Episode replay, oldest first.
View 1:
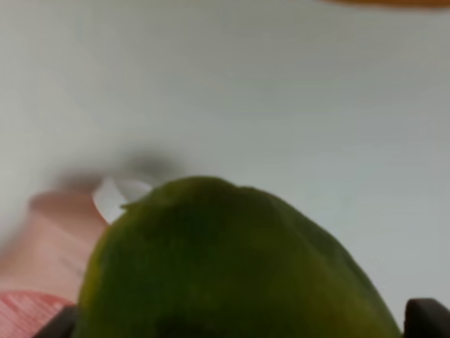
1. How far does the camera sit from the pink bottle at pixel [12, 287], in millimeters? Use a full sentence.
From where the picture was taken, the pink bottle at pixel [12, 287] is about 242 mm away.
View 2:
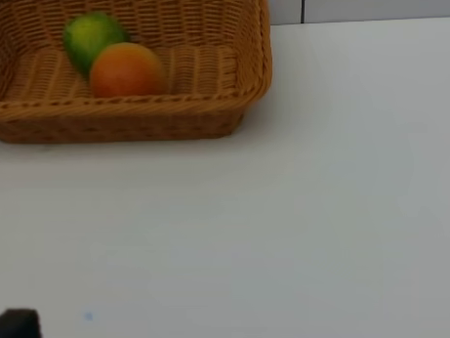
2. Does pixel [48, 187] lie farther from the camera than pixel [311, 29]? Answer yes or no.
No.
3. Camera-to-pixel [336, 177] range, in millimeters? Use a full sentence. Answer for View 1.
Pixel [336, 177] sits 267 mm from the camera.
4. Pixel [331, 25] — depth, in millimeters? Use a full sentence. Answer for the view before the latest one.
The distance from the camera to pixel [331, 25] is 248 mm.
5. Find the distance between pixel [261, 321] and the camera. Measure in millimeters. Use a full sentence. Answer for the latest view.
Looking through the camera, pixel [261, 321] is about 419 mm away.
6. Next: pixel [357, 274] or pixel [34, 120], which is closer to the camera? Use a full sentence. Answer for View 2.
Of pixel [357, 274] and pixel [34, 120], the shallower in depth is pixel [357, 274].
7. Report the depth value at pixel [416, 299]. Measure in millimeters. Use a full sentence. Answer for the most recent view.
The z-distance from the camera to pixel [416, 299] is 424 mm.
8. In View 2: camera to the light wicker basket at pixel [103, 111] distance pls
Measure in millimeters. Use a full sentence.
The z-distance from the camera to the light wicker basket at pixel [103, 111] is 491 mm.
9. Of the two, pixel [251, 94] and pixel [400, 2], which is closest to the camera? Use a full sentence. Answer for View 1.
Weighing pixel [251, 94] against pixel [400, 2] for camera distance, the nearer is pixel [400, 2].
